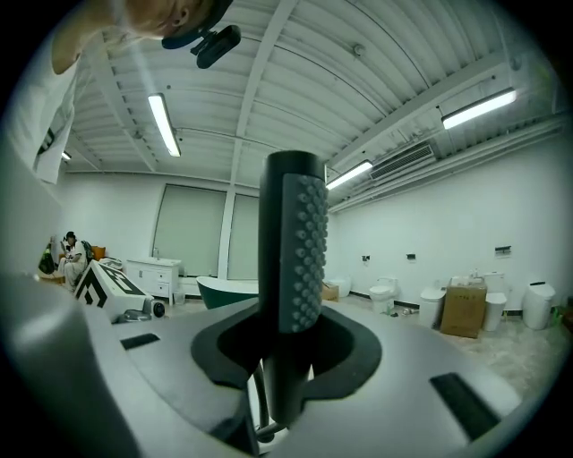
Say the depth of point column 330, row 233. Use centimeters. Roughly 412.9 cm from the viewpoint.
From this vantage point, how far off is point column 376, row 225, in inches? The camera is 119.1 in from point column 376, row 225.
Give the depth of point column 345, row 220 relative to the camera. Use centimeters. 400.6 cm.
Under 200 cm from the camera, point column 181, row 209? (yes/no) no
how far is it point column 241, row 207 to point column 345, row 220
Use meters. They're about 3.051 m apart.
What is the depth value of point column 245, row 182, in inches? 123.2 in or so.
